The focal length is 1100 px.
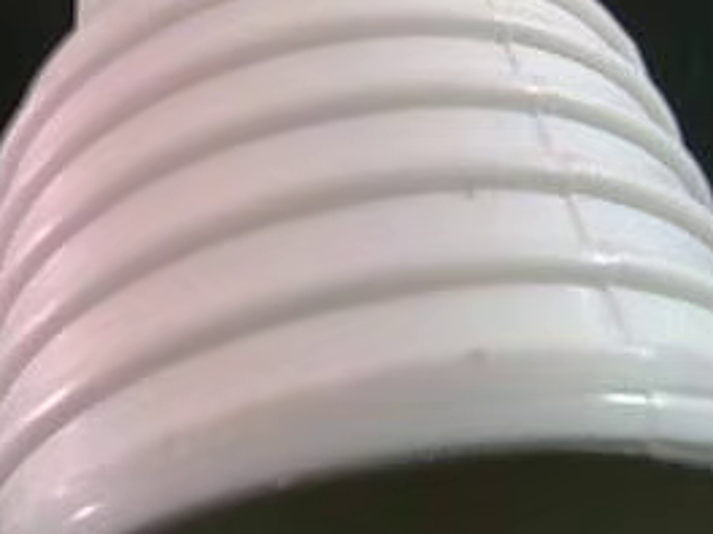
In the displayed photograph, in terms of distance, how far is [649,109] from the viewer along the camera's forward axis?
0.07 m

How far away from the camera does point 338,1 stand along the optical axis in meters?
0.06

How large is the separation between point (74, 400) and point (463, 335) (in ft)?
0.07

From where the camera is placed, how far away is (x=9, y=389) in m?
0.06

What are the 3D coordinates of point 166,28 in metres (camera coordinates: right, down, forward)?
(-0.011, -0.014, 0.064)

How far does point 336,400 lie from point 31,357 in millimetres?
19

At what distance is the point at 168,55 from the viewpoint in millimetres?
61

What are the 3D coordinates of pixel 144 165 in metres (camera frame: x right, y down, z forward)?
(-0.012, -0.006, 0.059)

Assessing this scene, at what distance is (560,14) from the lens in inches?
2.70

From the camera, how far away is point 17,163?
0.222 feet

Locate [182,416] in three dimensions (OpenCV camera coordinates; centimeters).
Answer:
(-0.8, 0.7, 5.2)

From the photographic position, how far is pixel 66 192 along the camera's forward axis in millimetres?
62

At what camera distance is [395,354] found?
0.05 metres

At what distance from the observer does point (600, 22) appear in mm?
72

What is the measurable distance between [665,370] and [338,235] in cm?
1.7
